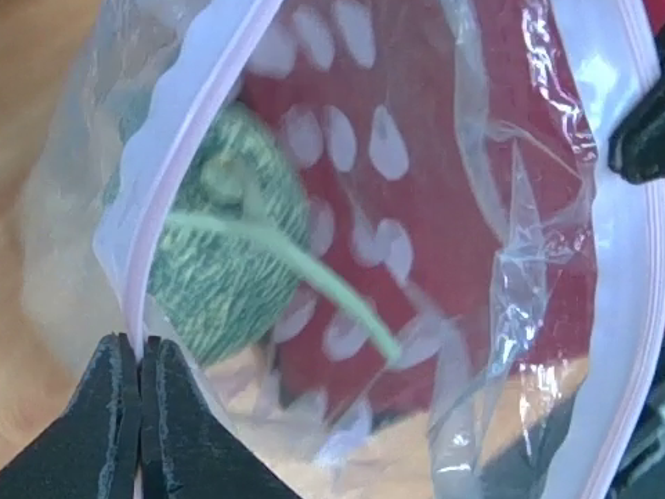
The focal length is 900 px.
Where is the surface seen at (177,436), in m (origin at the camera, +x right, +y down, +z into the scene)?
(-0.017, 0.020, 0.097)

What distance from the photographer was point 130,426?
102 mm

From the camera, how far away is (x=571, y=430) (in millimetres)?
206

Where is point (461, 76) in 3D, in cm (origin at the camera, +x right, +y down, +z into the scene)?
(2.6, -3.6, 19.7)

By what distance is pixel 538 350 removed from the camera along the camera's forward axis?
209 millimetres

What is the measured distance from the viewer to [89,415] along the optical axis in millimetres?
102

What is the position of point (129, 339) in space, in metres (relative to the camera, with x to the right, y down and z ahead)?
(-0.031, 0.014, 0.134)

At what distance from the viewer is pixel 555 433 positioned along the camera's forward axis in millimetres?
207

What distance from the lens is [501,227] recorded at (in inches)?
8.11

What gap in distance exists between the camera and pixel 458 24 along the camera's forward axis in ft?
0.629

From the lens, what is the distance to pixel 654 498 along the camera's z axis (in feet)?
1.830

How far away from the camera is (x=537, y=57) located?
0.189 meters
